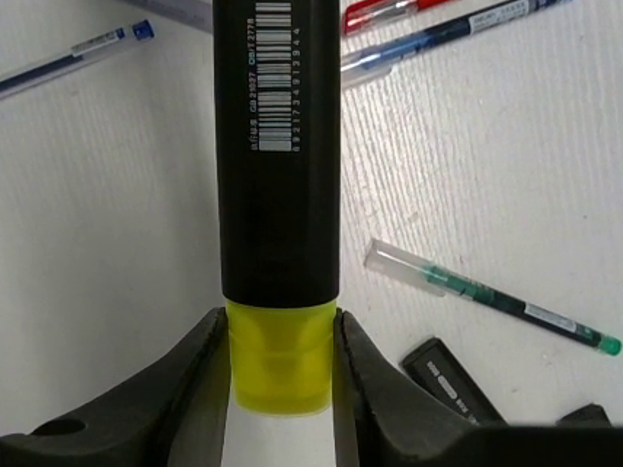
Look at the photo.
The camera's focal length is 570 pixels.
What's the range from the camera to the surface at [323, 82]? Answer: ~11.7 cm
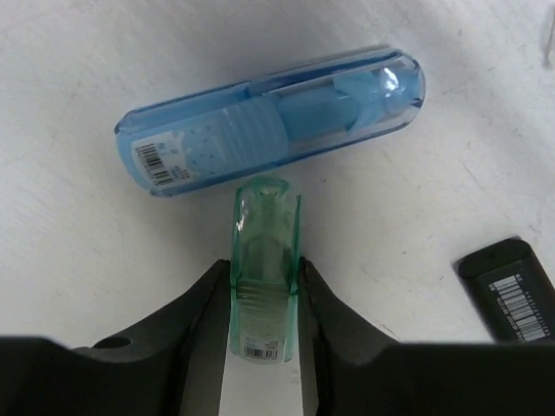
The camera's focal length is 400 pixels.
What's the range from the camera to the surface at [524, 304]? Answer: ~13.3 cm
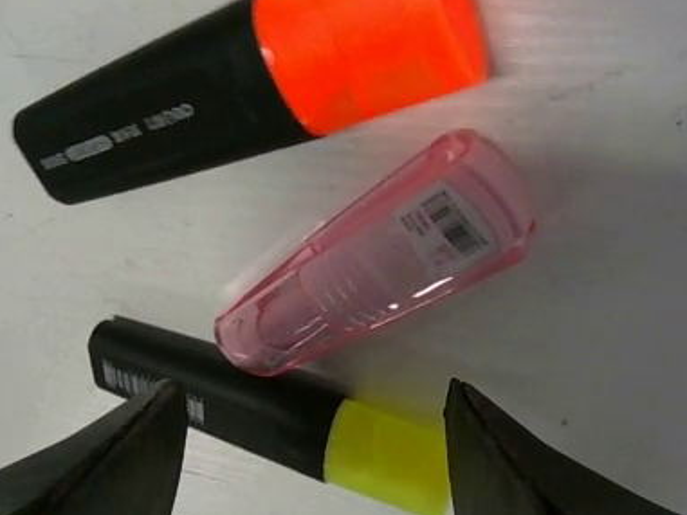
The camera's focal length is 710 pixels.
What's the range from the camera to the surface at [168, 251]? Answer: ~17.7 cm
